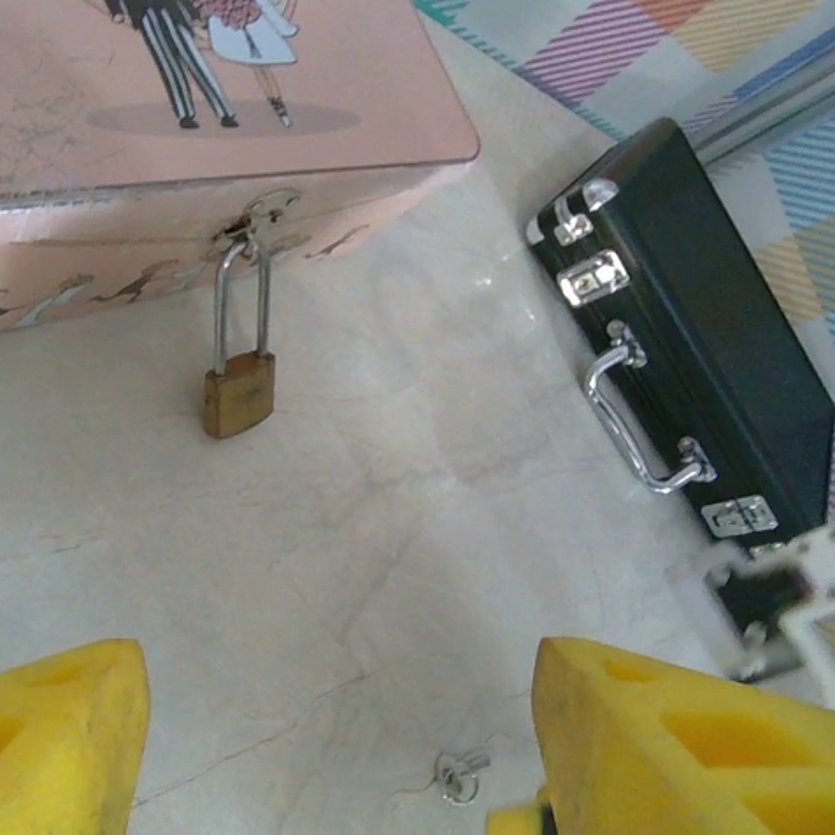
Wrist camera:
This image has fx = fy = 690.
- How far left or right of the fingertips is the pink picture-lid box at (48, 151) in mm? Use a full sentence.
- Measured sideways from the fingers, the position of the pink picture-lid box at (48, 151) is 67 mm to the left.
- Looking at the image, does the key at (458, 769) sit to the right of the end effector?
- yes
- Along the gripper's pointing direction, would the pink picture-lid box at (48, 151) lie beyond a 200 mm advance?
- no
- How far vertically does the pink picture-lid box at (48, 151) sit from the gripper's forward line, in the gripper's own frame in mm? Use a full sentence.
- Measured in the wrist cam image, the pink picture-lid box at (48, 151)'s vertical distance from the end effector's aim line is 58 mm up.
- Relative to the hand, does the small brass padlock at (241, 393) fall on the left or right? Use a full sentence.
- In this image, the small brass padlock at (241, 393) sits on the gripper's left.
